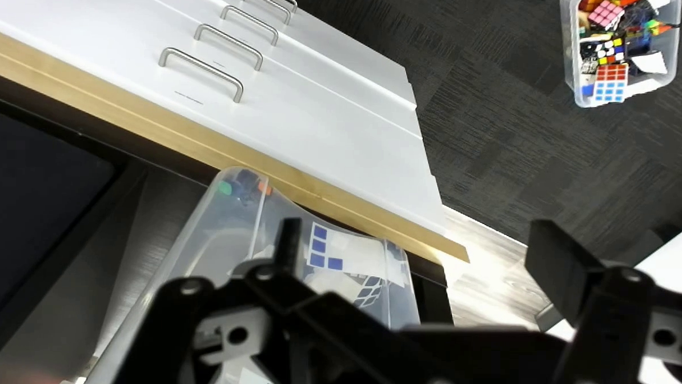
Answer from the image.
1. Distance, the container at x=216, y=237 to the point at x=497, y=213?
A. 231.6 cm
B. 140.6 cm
B. 140.6 cm
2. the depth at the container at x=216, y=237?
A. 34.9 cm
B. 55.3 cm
A. 34.9 cm
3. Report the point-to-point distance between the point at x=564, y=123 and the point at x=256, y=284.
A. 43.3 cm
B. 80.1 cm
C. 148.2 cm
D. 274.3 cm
C. 148.2 cm
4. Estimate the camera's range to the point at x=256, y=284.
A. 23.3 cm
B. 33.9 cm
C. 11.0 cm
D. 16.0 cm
C. 11.0 cm
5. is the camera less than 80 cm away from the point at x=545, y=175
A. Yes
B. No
B. No
